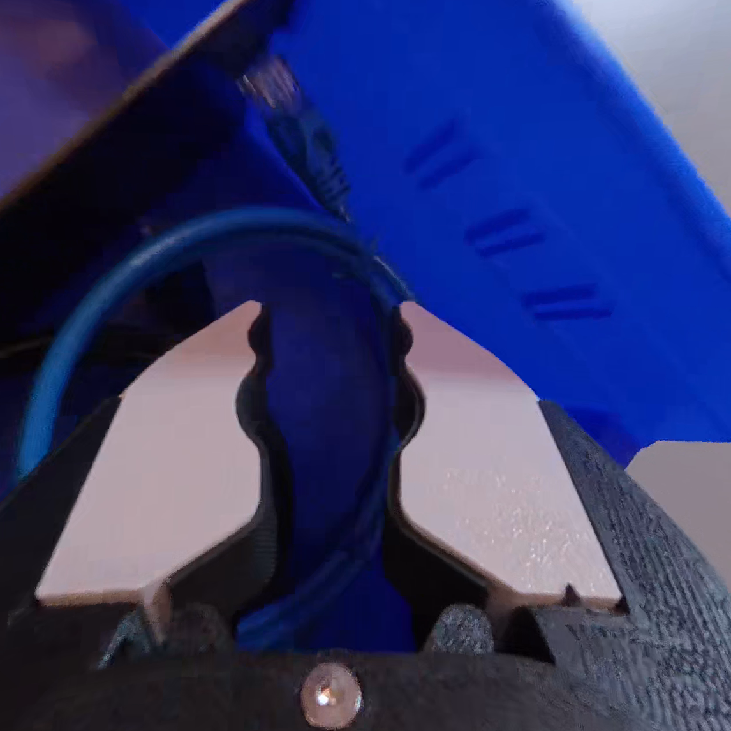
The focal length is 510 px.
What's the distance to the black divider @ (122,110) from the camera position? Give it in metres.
About 0.084 m from the camera.
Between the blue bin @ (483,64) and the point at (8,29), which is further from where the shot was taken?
Farther: the point at (8,29)
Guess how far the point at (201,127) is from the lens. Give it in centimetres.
It's 12.5 cm away.
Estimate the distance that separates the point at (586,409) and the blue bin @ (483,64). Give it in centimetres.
About 10.3 cm, straight-line.
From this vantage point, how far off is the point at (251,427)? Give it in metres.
I'd say 0.104 m.
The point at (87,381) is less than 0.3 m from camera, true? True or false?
true
